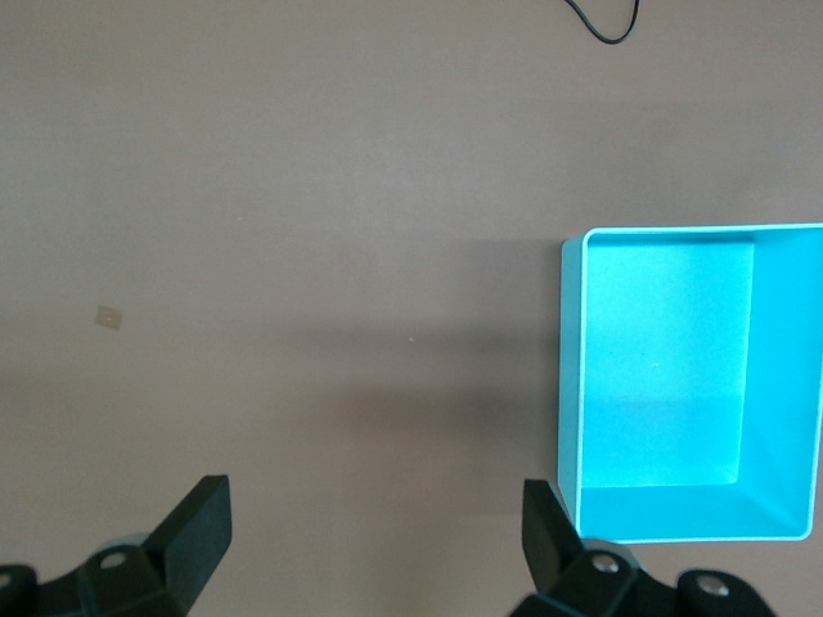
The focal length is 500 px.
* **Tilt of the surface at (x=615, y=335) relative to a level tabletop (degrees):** 0
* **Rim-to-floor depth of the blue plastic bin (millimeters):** 98
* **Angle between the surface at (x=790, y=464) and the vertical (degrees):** 5
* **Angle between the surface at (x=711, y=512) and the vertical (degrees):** 1
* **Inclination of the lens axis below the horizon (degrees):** 83
